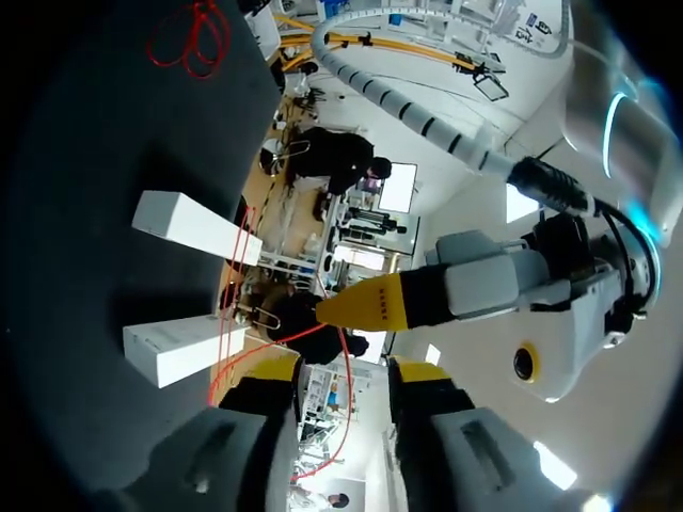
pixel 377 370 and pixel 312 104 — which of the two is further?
pixel 377 370

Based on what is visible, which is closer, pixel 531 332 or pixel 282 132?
pixel 531 332

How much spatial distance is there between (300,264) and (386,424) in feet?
15.075

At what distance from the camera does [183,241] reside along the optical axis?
0.808ft

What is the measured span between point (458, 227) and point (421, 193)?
1306 mm

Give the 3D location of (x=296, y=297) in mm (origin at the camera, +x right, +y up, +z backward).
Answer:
(-409, -289, -1758)

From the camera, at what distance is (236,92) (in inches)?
13.80

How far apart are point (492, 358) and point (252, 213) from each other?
9.252 ft

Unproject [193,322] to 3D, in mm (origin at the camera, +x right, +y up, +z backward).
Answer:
(-325, -131, -383)

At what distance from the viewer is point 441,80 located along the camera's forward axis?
5.304ft

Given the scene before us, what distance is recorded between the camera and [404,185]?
2.372 m

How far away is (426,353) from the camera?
12.427 feet

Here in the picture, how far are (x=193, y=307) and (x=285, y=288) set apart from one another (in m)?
1.472

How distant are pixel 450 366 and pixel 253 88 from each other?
3440 millimetres

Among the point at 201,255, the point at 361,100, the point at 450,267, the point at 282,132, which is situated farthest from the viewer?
the point at 361,100

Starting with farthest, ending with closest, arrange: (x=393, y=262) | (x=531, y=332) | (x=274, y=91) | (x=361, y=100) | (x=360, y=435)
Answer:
(x=393, y=262), (x=360, y=435), (x=361, y=100), (x=531, y=332), (x=274, y=91)

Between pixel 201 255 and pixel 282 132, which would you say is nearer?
pixel 201 255

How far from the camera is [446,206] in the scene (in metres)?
4.647

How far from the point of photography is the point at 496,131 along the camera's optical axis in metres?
2.045

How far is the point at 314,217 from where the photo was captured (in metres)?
4.104

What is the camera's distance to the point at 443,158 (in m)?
3.101

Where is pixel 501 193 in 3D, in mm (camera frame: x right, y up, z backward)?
(2000, 877, -2333)

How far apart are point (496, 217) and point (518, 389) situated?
82.32 inches
